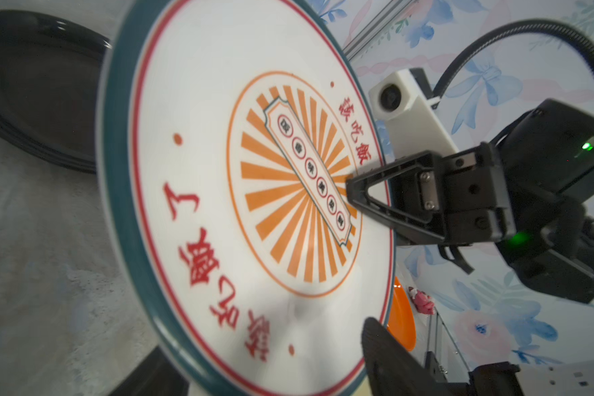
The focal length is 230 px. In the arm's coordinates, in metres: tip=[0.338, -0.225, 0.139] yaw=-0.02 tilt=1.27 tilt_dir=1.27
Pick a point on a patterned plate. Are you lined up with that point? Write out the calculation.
Patterned plate: at (236, 133)
Where the gripper would land if it went straight down: (166, 356)
Gap right in the image ≈ -0.051 m (as if seen from straight overhead; perspective puts the point's pixel right of the landing spot)
Gap up in the image ≈ 0.045 m
Image right, in the arm's axes = (cos(yaw), sin(yaw)) = (cos(-0.02), sin(-0.02)) = (1.000, -0.020)
Image up, in the arm's axes = (-sin(yaw), cos(yaw)) = (0.020, 1.000)
Move = gap right × image right + gap up × image up = -0.051 × (1.000, -0.020) + 0.045 × (0.020, 1.000) = (-0.050, 0.046) m
Goal = tip + move = (0.338, -0.225) + (-0.050, 0.046) = (0.288, -0.179) m
Length of the move = √((-0.050)² + 0.046²) = 0.068 m
Lined up (within 0.02 m)? 0.068 ≥ 0.02, so no
